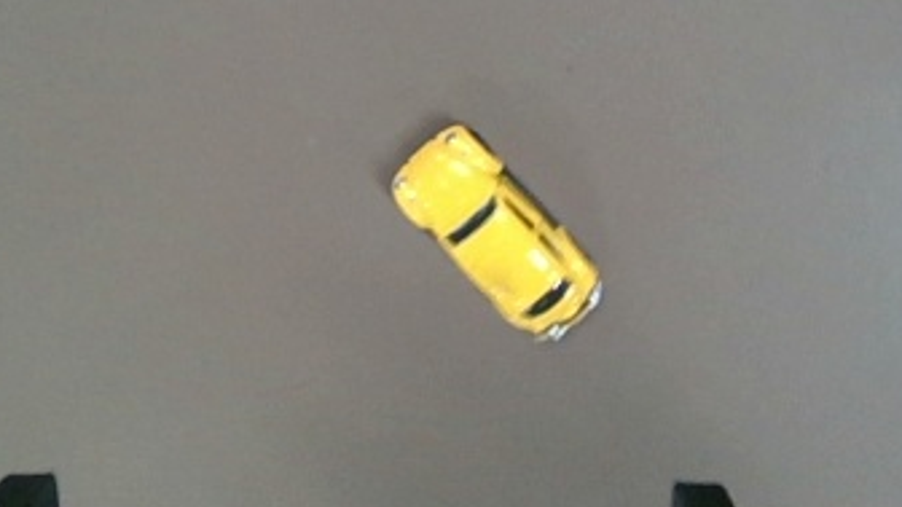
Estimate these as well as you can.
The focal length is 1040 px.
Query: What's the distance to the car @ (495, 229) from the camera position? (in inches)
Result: ~18.1 in
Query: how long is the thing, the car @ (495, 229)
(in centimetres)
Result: ~11.0 cm
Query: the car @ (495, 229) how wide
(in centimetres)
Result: ~4.5 cm
